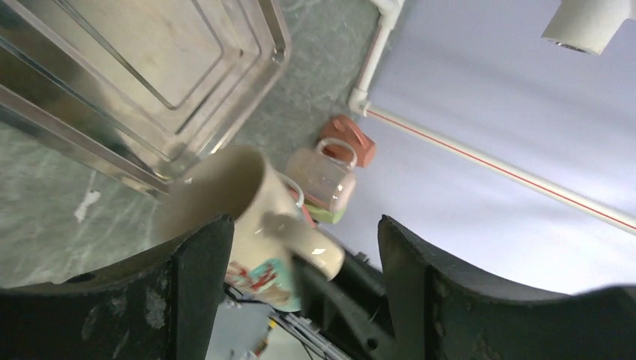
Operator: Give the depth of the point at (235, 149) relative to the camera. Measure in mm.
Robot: 241 mm
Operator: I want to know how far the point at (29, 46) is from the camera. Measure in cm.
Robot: 21.2 cm
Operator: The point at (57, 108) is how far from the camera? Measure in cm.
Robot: 24.2 cm
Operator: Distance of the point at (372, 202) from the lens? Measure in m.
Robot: 0.854 m
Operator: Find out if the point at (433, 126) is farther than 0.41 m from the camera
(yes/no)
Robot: yes
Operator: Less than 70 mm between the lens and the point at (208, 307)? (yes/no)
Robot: no
